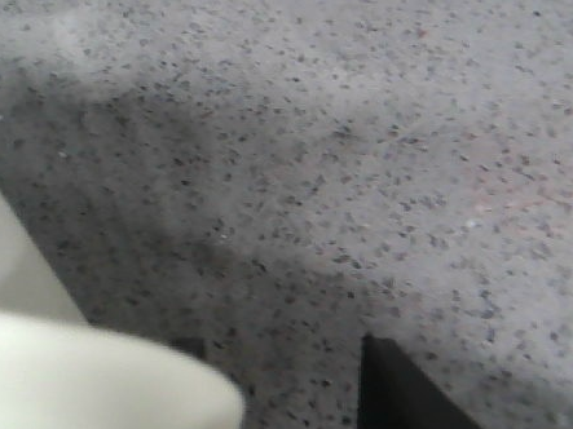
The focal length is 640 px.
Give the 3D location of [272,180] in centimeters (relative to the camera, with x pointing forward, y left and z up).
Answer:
(18.5, 0.4, 1.0)

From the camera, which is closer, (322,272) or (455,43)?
(322,272)

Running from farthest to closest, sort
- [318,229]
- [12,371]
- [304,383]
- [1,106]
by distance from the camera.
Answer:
[1,106] > [318,229] > [304,383] > [12,371]

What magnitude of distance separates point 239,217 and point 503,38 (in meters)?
0.103

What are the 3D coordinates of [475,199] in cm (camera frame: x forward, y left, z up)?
(17.8, -5.2, 0.4)

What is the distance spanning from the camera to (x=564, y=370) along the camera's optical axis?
153mm

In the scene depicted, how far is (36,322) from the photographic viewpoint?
0.272 feet

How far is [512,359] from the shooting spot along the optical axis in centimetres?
15.5

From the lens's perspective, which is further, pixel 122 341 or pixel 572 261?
pixel 572 261

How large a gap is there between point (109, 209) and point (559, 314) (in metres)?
0.123

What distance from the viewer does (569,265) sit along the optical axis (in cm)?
16.8

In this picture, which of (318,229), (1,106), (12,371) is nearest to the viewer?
(12,371)

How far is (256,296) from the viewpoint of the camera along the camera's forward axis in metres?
0.166

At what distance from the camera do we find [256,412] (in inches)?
5.98

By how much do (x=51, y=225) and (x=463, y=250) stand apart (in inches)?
4.46

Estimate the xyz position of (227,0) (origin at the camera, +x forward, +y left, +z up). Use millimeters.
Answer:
(219, 20, 73)

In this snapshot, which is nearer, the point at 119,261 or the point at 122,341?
the point at 122,341

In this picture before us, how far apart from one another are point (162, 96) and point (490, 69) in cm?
10.2

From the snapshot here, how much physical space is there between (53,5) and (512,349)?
0.585 feet

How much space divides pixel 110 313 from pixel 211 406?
2.81 inches

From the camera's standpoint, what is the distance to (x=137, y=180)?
18.5 centimetres

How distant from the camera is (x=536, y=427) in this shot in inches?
5.80

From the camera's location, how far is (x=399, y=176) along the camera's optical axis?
0.601 ft
